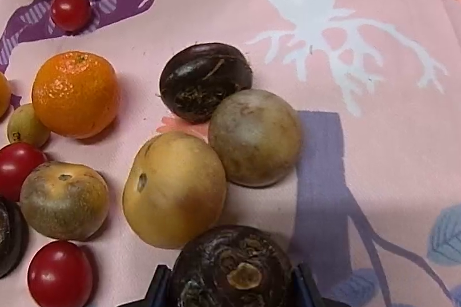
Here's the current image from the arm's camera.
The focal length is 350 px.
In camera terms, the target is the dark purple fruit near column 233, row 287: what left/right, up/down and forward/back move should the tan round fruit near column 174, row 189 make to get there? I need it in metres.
0.021 metres to the right; 0.030 metres down; 0.017 metres back.
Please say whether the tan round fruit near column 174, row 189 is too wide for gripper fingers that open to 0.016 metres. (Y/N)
Y.
